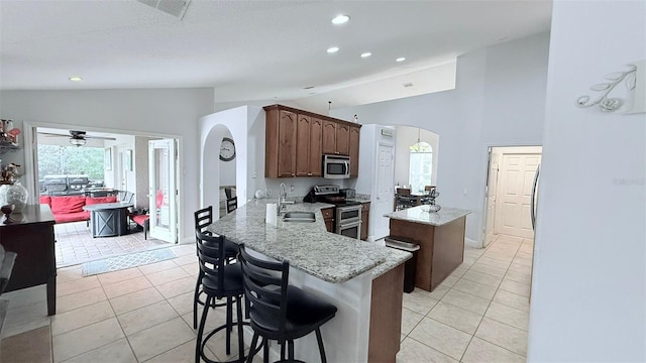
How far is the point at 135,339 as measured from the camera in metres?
2.33

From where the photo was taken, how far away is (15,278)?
2492 millimetres

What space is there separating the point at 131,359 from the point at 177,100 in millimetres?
3928

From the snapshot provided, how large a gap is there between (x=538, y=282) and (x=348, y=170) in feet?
14.6

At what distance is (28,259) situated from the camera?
2.55 m

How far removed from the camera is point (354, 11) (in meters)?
2.49

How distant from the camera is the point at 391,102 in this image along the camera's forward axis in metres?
6.33

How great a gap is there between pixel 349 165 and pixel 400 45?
234cm

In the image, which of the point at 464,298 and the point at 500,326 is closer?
the point at 500,326

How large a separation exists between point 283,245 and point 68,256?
181 inches

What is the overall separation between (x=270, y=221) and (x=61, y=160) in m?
10.5

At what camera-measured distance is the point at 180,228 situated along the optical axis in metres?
4.89

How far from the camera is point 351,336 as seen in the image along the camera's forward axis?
5.02 feet

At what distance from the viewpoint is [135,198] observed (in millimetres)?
6730

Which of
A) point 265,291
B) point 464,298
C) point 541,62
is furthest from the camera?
point 541,62

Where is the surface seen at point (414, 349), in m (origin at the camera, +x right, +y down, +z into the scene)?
(0.76, 1.41, 2.27)

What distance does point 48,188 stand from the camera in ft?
26.8

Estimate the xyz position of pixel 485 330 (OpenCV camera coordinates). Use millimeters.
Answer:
(1536, 1412, 2576)

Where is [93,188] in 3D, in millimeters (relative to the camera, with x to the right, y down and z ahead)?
(-7224, 206, 8547)

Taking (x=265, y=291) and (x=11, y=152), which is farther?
(x=11, y=152)

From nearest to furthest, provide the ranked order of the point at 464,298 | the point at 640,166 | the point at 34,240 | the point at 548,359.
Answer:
the point at 640,166, the point at 548,359, the point at 34,240, the point at 464,298

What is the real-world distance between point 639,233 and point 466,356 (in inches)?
75.5
